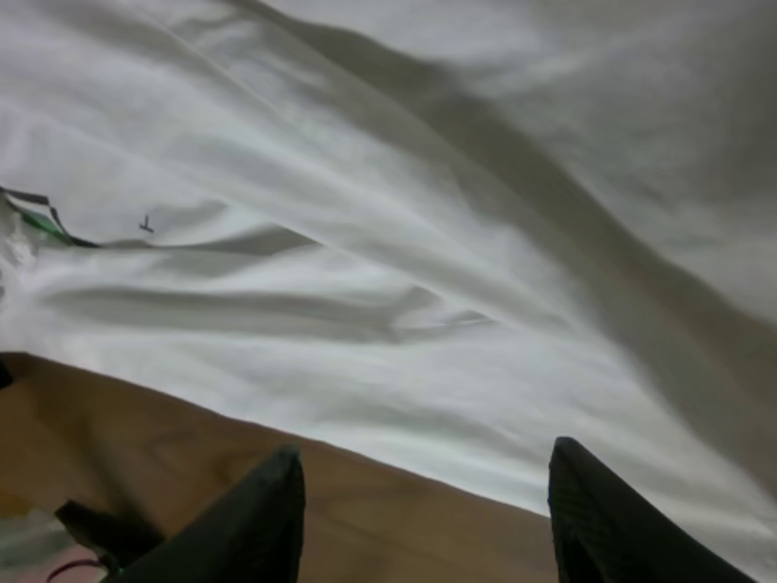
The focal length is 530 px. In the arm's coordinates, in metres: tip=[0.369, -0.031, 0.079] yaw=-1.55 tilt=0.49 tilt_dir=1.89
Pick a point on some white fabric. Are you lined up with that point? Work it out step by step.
White fabric: at (536, 219)
Where the gripper would land: (557, 260)
Gap right in the image ~ -0.008 m
Gap up in the image ~ 0.012 m
Image right, in the arm's axes = (cos(yaw), sin(yaw)) = (cos(-1.55), sin(-1.55)) = (0.021, -1.000)
Image up, in the arm's axes = (-sin(yaw), cos(yaw)) = (1.000, 0.021)
Move = gap right * image right + gap up * image up = -0.008 * (0.021, -1.000) + 0.012 * (1.000, 0.021) = (0.012, 0.008) m
New position = tip + move = (0.369, -0.031) + (0.012, 0.008) = (0.381, -0.023) m
Length of the move = sqrt(0.012**2 + 0.008**2) = 0.014 m
Lined up (within 0.02 m)? 0.014 < 0.02, so yes
